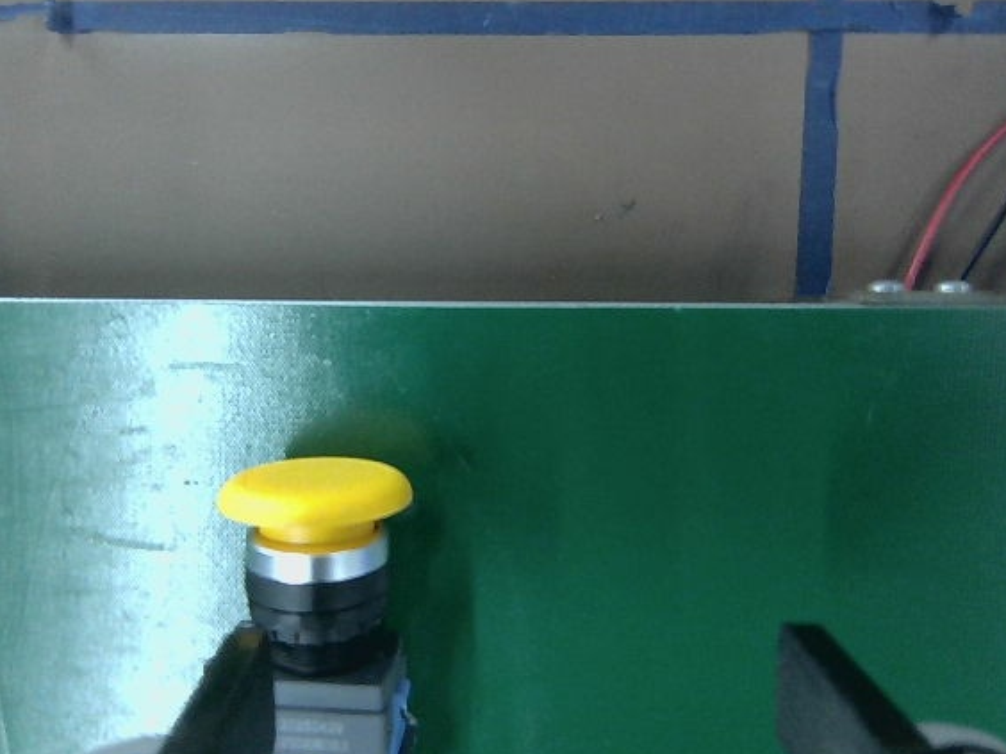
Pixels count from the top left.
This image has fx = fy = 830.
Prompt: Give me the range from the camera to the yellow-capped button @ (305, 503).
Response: 16.9 cm

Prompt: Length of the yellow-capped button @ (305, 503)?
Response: 4.0 cm

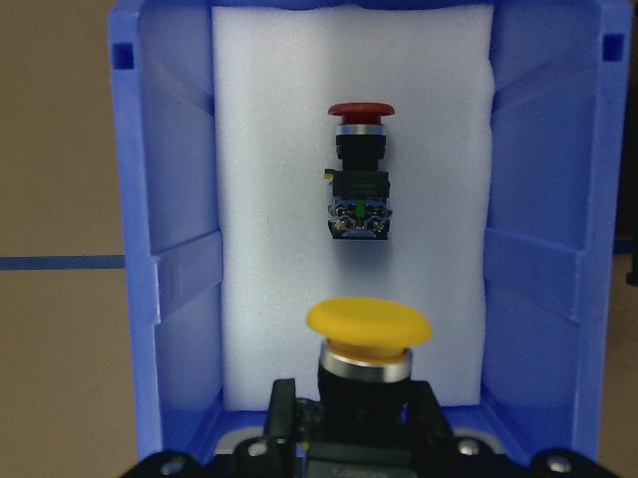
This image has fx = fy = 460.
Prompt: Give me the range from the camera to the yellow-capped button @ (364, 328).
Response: 14.0 cm

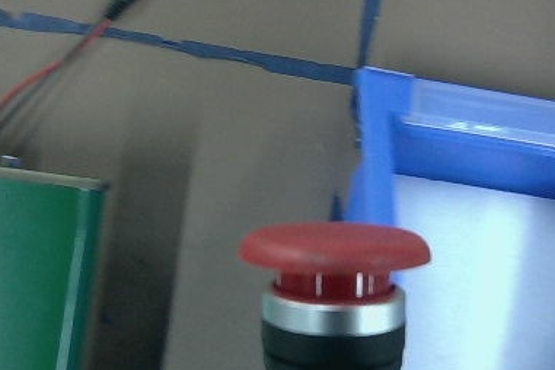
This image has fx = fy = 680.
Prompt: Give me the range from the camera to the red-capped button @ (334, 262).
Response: 13.8 cm

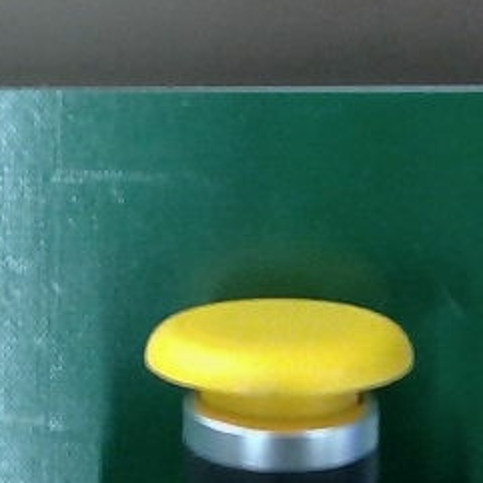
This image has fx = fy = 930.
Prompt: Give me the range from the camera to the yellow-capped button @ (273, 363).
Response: 14.0 cm

